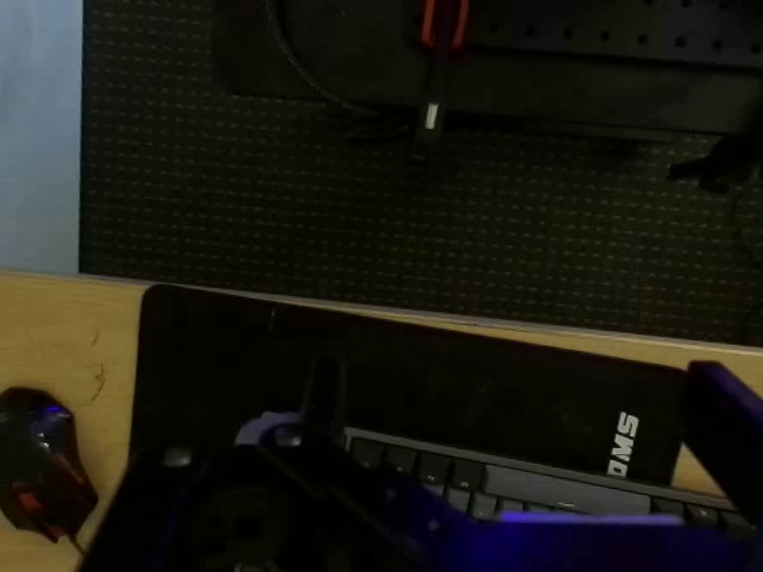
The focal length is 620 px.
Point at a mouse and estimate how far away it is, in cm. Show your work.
Position in the image: (35, 473)
Opposite edges: (11, 388), (57, 541)
Size in pixels = sqrt((57 - 11)^2 + (541 - 388)^2) = 160 px
Actual size ≈ 12.0 cm
Depth = focal length * actual size / size in pixels = 620 * 12.0 / 160 = 46.5 cm
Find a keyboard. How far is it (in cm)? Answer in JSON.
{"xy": [491, 485], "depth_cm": 43.3}
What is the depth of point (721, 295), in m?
1.128
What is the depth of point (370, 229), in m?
1.138
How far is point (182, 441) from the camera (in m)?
0.464
